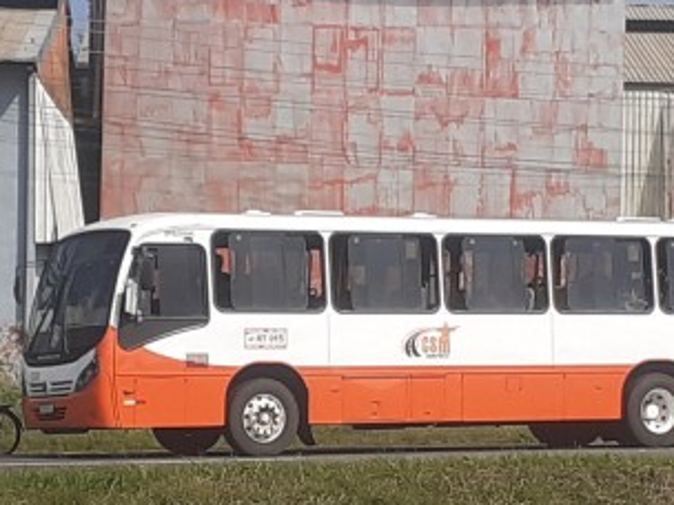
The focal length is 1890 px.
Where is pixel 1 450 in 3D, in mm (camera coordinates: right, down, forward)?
(-4085, 2413, 23139)

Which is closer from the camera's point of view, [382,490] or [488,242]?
[382,490]

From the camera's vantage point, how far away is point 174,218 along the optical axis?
70.2 ft

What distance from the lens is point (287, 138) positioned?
1736 inches

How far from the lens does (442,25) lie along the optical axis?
4502 centimetres

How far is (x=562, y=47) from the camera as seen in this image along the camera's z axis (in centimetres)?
4538

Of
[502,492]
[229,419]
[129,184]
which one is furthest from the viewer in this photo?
[129,184]

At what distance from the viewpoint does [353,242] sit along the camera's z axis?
22299 mm

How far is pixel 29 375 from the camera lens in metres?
21.8

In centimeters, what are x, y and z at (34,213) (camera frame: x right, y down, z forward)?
(-545, -70, 3415)

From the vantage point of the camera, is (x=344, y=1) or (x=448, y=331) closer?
(x=448, y=331)

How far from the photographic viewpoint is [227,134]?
44.1 metres

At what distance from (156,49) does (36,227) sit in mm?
10917

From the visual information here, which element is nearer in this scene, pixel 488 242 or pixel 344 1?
pixel 488 242

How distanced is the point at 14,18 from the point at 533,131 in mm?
12834

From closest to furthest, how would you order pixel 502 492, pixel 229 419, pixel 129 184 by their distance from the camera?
pixel 502 492, pixel 229 419, pixel 129 184

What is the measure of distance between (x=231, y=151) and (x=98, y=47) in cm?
433

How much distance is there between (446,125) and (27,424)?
24271 millimetres

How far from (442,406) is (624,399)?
2.44 m

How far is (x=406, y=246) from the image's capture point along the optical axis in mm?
22568

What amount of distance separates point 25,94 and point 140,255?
14196 millimetres

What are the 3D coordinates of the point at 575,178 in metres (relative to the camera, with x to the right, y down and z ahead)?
(5.75, -1.79, 45.49)

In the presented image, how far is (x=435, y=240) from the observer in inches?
895
